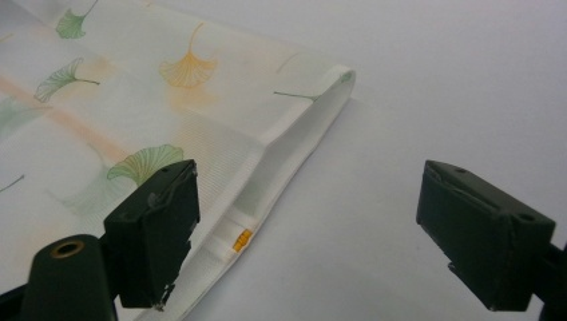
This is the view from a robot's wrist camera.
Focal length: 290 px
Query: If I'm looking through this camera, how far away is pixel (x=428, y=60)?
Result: 24.0 centimetres.
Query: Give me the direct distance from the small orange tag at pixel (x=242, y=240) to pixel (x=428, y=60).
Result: 20.6 centimetres.
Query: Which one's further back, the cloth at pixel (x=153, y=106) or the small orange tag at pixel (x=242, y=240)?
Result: The cloth.
